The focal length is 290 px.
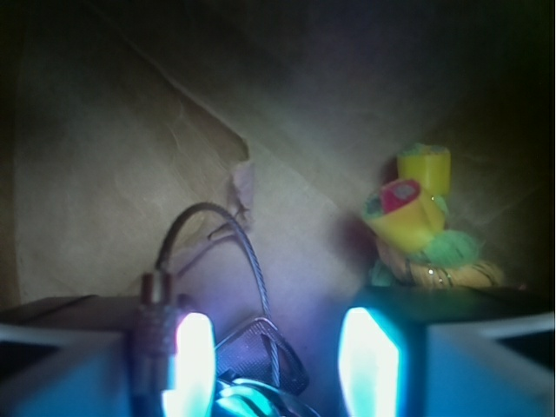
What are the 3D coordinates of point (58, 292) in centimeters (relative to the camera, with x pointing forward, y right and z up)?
(6.2, -4.6, -1.8)

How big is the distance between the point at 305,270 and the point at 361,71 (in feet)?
0.167

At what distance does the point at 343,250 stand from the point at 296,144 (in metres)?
0.031

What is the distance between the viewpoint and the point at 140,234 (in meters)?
0.067

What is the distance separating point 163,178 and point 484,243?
0.089 meters

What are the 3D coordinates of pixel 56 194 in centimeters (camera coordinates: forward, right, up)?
(6.4, -4.8, 0.4)

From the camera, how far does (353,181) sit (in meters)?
0.077

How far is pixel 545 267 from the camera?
0.075 meters

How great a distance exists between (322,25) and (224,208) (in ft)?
0.160

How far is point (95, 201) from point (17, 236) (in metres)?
0.019

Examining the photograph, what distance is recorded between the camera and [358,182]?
0.077 meters

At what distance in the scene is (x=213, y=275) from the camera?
0.228ft

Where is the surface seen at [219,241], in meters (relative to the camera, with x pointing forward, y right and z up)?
(0.070, -0.011, -0.007)

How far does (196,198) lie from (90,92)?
38mm

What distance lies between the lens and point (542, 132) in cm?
6.1

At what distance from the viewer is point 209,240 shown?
7.0 centimetres

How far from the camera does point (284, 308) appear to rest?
0.236ft

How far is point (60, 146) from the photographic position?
6.6cm
